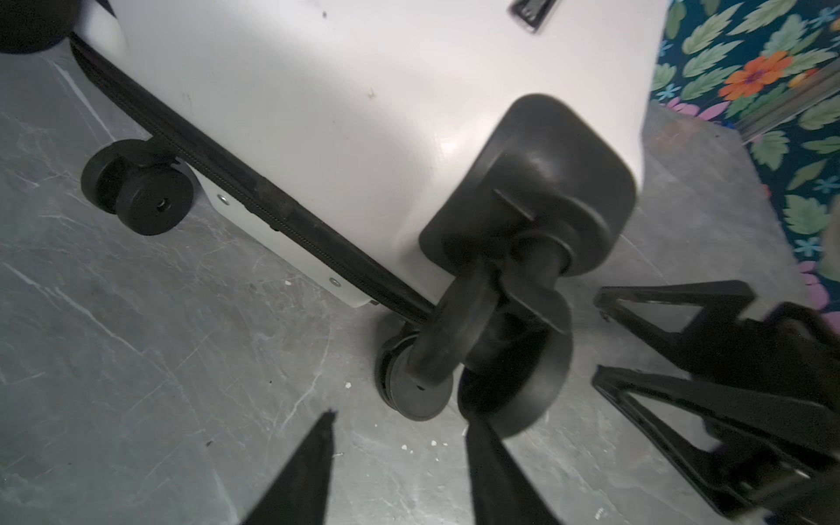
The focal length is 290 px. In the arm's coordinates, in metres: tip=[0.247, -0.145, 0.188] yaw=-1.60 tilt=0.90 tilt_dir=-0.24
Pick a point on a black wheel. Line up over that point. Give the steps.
Black wheel: at (106, 168)
Going straight down, the gripper lands at: (346, 414)
Offset right in the picture ≈ -0.194 m
Offset up in the picture ≈ 0.158 m
Picture right, in the arm's axes = (cos(yaw), sin(yaw)) = (cos(-1.60), sin(-1.60)) = (-0.029, -1.000)
Picture up, in the arm's axes = (-sin(yaw), cos(yaw)) = (1.000, -0.029)
Move = offset right × picture right + offset up × picture up = -0.194 × (-0.029, -1.000) + 0.158 × (1.000, -0.029) = (0.164, 0.189) m
Goal = tip + move = (0.247, -0.145) + (0.164, 0.189) = (0.411, 0.044) m
Length of the move = √(0.164² + 0.189²) = 0.250 m
Lined up before the move (within 0.02 m)? 0.250 ≥ 0.02, so no
